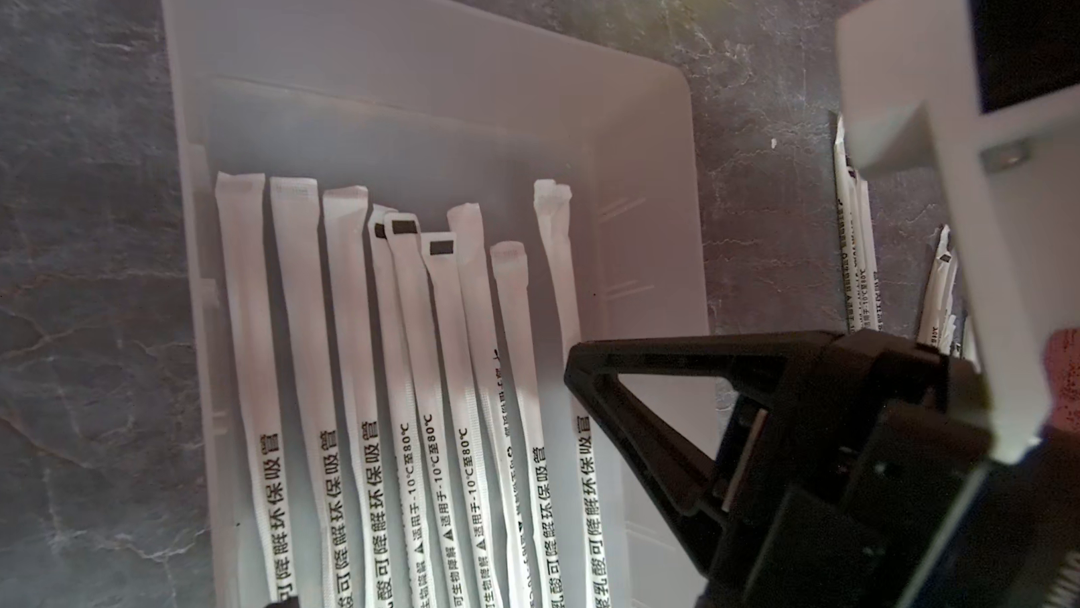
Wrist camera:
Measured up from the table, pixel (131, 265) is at 0.0 centimetres.
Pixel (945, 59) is 14.1 centimetres above the table.
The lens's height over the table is 17.6 centimetres.
